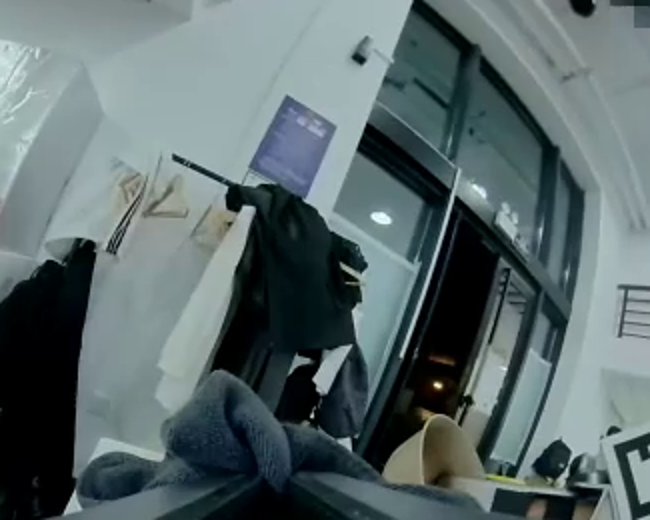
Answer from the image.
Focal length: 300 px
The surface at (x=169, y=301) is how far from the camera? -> ~43.8 in
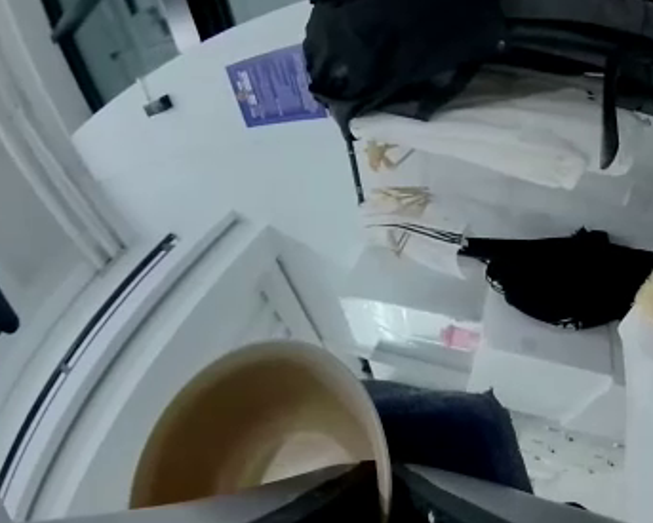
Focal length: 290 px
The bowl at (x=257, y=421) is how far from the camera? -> ~5.2 in
